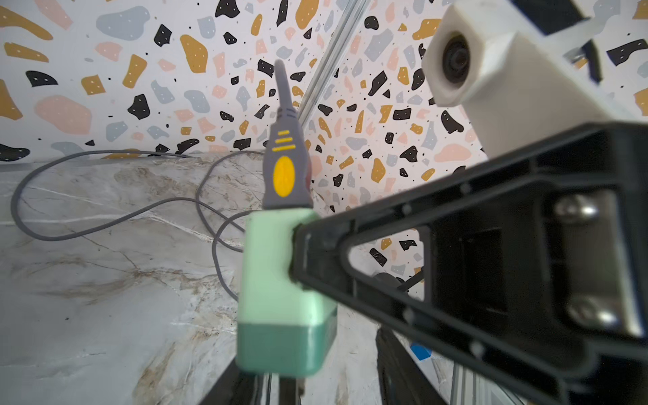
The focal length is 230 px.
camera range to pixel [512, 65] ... 3.1 inches.
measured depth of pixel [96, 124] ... 14.1 inches.
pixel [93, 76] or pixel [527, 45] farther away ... Pixel [93, 76].
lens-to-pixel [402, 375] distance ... 2.6 inches.
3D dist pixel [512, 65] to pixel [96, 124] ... 20.1 inches.
